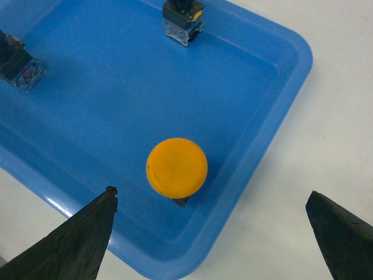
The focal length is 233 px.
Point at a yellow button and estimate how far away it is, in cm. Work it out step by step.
Pixel: (177, 166)
Edge pixels: (160, 194), (194, 142)
Size in the image = sqrt((194 - 160)^2 + (194 - 142)^2) = 62 px
True size: about 3.9 cm
Distance from the camera = focal length * true size / size in the image = 233 * 3.9 / 62 = 14.7 cm
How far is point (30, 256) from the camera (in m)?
0.061
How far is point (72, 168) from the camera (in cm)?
22.5
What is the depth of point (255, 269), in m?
0.196
